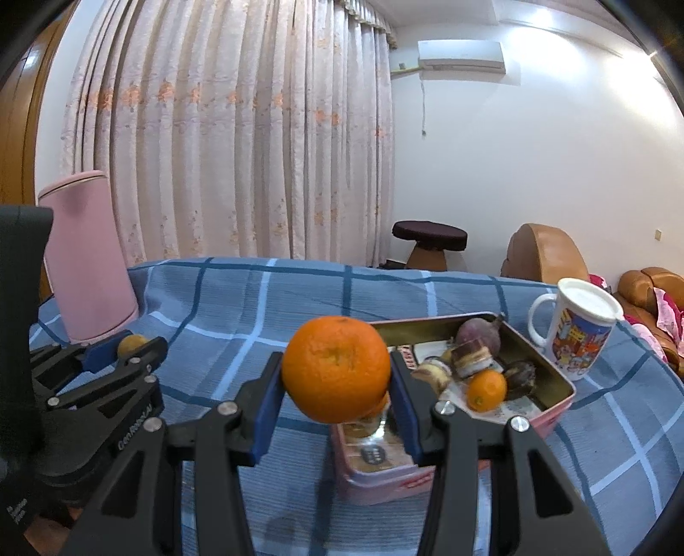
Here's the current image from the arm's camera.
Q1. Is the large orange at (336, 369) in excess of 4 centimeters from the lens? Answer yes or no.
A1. Yes.

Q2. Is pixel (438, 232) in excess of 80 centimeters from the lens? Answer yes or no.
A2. Yes.

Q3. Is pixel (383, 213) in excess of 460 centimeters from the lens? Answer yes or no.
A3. No.

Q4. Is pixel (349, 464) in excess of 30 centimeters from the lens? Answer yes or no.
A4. No.

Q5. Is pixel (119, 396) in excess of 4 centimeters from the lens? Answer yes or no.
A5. Yes.

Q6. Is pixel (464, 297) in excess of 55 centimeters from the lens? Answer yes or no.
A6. No.

